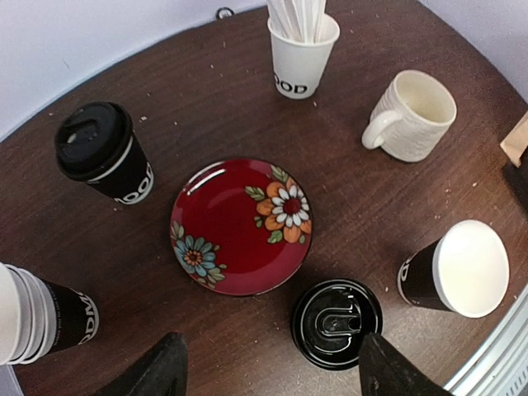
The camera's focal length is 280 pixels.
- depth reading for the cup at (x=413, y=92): 32 cm
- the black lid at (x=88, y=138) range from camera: 22 cm
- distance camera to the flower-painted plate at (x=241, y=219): 31 cm
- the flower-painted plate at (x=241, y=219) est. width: 16 cm
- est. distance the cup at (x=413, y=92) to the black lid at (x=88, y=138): 39 cm
